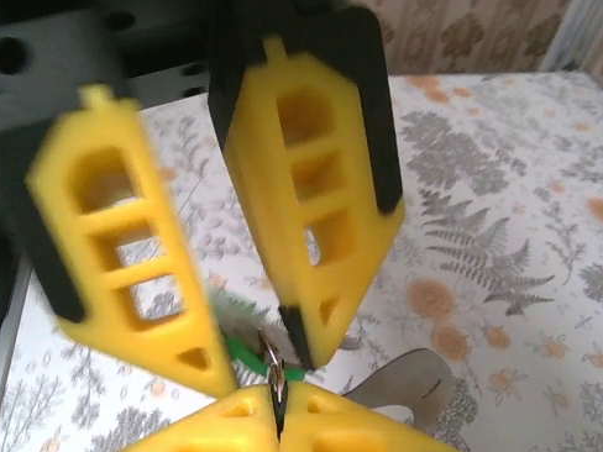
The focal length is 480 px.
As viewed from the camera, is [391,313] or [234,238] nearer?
[391,313]

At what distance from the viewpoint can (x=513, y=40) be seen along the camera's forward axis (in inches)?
29.70

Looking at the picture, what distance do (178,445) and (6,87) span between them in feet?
0.203

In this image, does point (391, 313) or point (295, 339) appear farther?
point (391, 313)

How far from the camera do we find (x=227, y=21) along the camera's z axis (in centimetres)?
8.7

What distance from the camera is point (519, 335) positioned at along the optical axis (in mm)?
386

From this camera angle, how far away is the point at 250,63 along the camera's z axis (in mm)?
82

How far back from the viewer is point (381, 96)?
9.2 cm

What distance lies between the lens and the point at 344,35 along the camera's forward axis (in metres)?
0.087

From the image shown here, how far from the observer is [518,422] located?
1.101ft

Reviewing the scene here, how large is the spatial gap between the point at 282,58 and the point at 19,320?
351 mm

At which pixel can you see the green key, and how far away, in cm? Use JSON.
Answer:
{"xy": [244, 356], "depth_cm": 10.5}

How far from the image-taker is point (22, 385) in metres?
0.314

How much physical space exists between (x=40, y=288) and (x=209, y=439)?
0.125 feet

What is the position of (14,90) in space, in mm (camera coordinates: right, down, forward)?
(-46, -22, 74)

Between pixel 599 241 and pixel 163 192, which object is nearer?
pixel 163 192

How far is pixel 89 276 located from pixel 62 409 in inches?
11.00

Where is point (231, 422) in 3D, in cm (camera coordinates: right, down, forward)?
(-1.1, 3.1, 7.5)

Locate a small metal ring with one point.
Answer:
(273,364)
